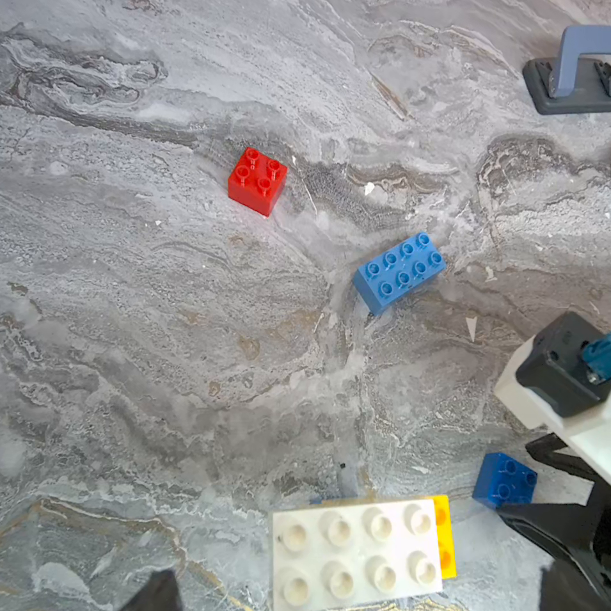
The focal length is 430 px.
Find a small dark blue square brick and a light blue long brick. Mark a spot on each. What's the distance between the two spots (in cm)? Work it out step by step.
Small dark blue square brick: at (505, 478), depth: about 28.3 cm
Light blue long brick: at (400, 270), depth: about 30.7 cm
Offset across the image: about 14.8 cm
Depth offset = 30.7 - 28.3 = 2.4 cm
Straight-line distance = sqrt(offset across the image^2 + depth offset^2) = sqrt(14.8^2 + 2.4^2) = 15.0 cm
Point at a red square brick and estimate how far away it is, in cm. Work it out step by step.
Location: (256, 181)
Edge pixels: (245, 205), (269, 157)
Size in the image = sqrt((269 - 245)^2 + (205 - 157)^2) = 54 px
Physical size: about 3.6 cm
Depth = focal length * physical size / size in the image = 430 * 3.6 / 54 = 28.7 cm
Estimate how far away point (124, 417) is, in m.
0.253
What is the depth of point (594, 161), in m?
0.423
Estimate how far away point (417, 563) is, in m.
0.161
